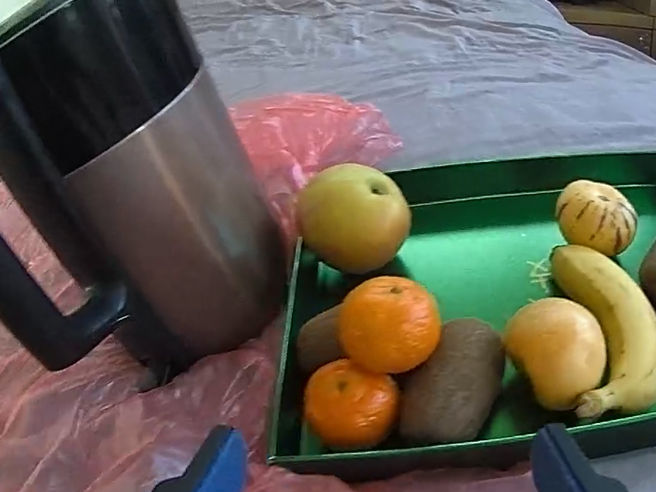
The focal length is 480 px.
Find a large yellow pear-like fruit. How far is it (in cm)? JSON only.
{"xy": [354, 218], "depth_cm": 26.7}
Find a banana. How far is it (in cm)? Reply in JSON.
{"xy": [616, 327], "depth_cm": 21.4}
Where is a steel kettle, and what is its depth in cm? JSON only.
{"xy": [155, 203], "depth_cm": 20.8}
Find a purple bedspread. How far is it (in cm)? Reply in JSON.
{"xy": [403, 16], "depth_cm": 76.3}
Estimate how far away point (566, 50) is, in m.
0.61
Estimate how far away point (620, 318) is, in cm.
21.4
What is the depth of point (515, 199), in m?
0.34
